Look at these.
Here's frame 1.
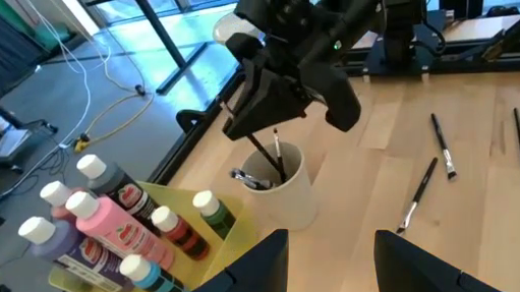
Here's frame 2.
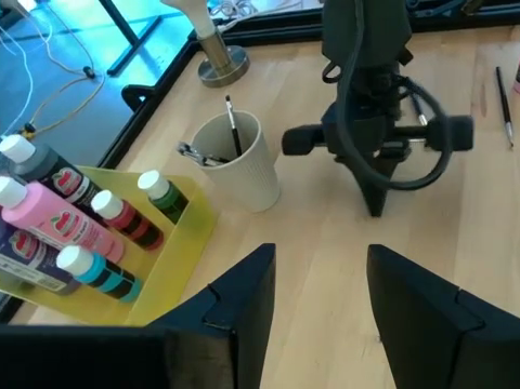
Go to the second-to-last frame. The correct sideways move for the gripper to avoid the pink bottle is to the right.
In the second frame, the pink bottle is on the left.
